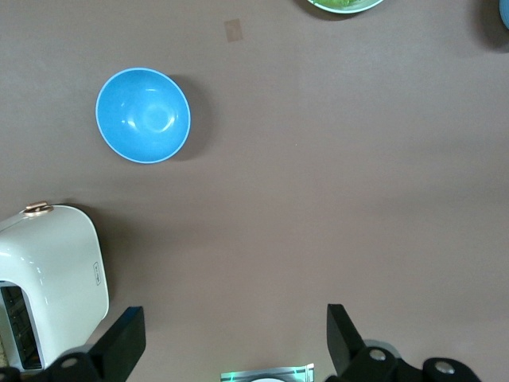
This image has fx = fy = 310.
### Tell me if the white toaster is on the right or left side of the gripper as shown in the photo.
(A) left
(B) right
(A) left

### Gripper should back off from the blue bowl at pixel (141,107). Down or up in the image?
(A) down
(B) up
(A) down

### Centring the blue bowl at pixel (141,107) horizontally in the frame: does it need to travel right or left?
(A) left
(B) right
(B) right

### After the gripper moves 30 inches in its pointing direction, are the fingertips short of the point level with the blue bowl at pixel (141,107)?
(A) Yes
(B) No
(B) No

### After the gripper moves 6.3 inches in its pointing direction, are the fingertips short of the point level with the white toaster?
(A) Yes
(B) No
(A) Yes

